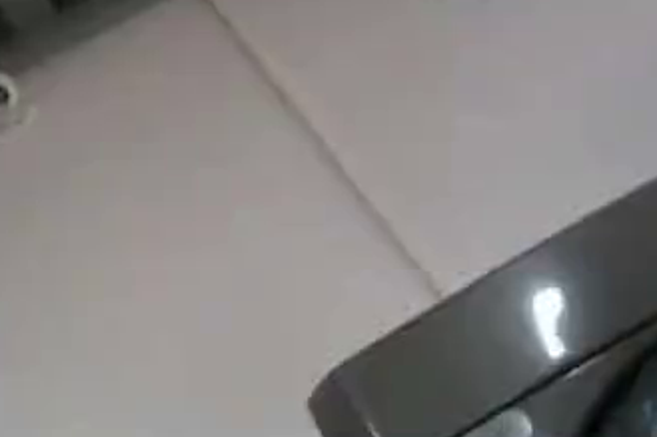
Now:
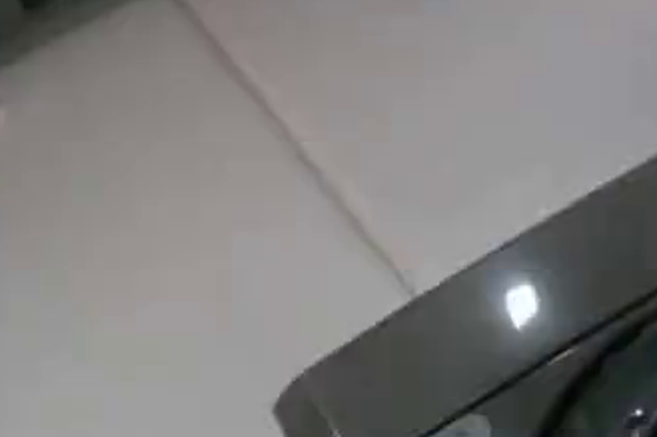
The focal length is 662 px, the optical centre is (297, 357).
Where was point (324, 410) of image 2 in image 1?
[359, 404]
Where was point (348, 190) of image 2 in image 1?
[375, 191]
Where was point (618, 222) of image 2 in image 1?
[656, 223]
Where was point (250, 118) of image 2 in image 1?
[278, 118]
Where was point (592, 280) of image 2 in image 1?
[629, 281]
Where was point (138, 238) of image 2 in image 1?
[165, 236]
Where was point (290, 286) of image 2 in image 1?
[316, 286]
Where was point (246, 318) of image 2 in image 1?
[272, 317]
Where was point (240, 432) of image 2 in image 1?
[264, 430]
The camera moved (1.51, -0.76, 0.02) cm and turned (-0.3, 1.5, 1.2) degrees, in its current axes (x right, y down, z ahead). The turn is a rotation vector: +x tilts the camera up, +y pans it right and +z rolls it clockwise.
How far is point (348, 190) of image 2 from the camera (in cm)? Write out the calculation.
In image 1: (375, 191)
Lens distortion: small
Corrected for the turn = (375, 191) rotated by (0.3, -1.5, -1.2) degrees = (354, 186)
Shift in x = 354 − 348 = 6 px, too small to triangulate
Depth by eye ≈ 137.5 cm
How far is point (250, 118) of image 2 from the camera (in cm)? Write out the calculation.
In image 1: (278, 118)
Lens distortion: small
Corrected for the turn = (278, 118) rotated by (0.3, -1.5, -1.2) degrees = (256, 114)
Shift in x = 256 − 250 = 6 px, too small to triangulate
Depth by eye ≈ 156.7 cm
